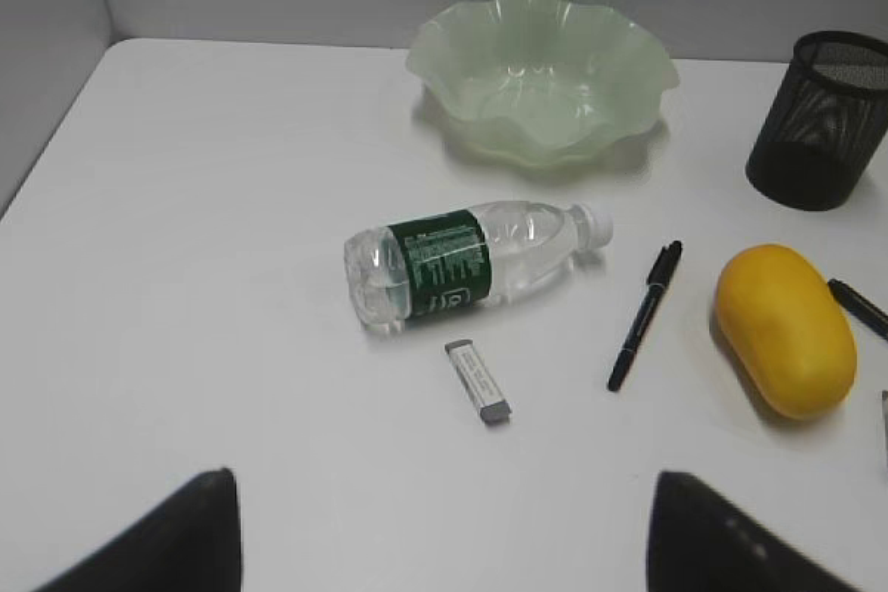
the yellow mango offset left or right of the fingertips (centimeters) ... right 19.4
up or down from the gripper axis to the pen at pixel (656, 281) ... down
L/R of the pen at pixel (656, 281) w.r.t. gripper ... right
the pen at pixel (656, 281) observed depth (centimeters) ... 48.1
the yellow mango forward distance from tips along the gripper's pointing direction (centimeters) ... 28.2
